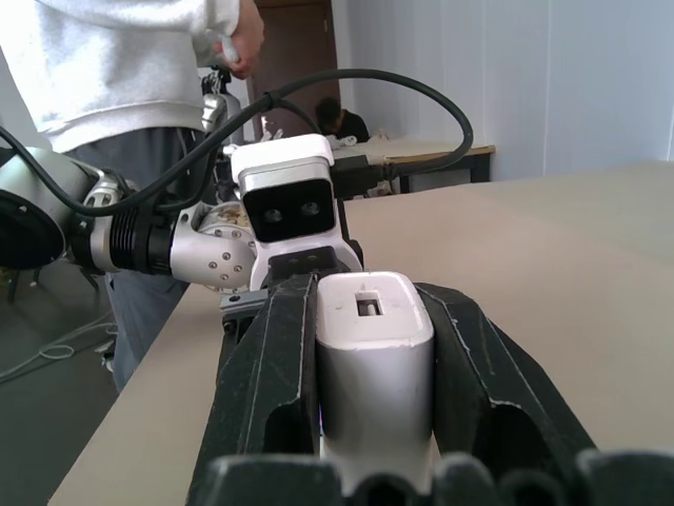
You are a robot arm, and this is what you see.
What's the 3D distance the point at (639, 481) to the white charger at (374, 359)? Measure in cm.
3.8 cm.

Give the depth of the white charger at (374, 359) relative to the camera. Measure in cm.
7.1 cm.

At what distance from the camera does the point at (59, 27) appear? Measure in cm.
73.6 cm.

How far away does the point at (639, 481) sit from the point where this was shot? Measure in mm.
46 mm.

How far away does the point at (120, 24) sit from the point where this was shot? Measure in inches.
27.6 in.

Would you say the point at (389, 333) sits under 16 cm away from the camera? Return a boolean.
True

